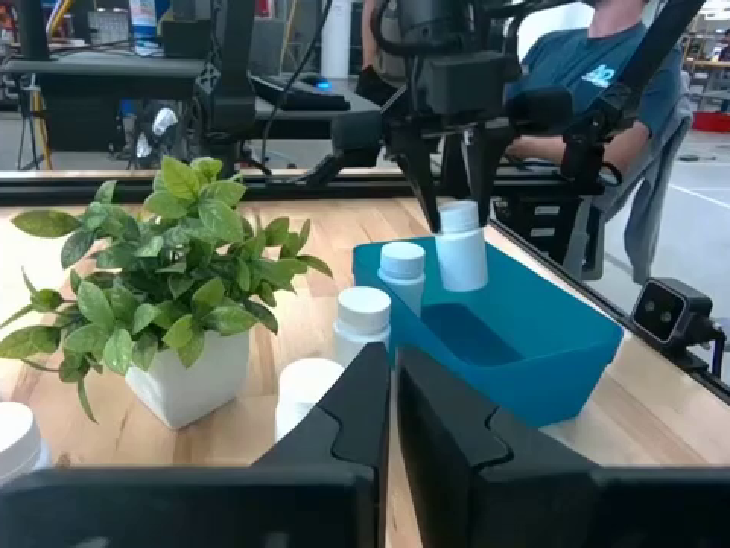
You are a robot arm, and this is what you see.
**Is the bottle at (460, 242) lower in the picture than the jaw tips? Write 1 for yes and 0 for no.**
0

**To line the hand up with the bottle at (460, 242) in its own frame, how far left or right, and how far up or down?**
7.4 cm right and 4.7 cm down

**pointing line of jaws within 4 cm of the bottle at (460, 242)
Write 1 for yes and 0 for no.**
0

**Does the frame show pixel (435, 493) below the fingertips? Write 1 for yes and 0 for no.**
1

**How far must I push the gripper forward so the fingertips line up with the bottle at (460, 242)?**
about 26.5 cm

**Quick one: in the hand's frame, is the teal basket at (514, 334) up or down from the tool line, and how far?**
13.4 cm down

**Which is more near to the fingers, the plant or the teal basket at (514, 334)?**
the plant

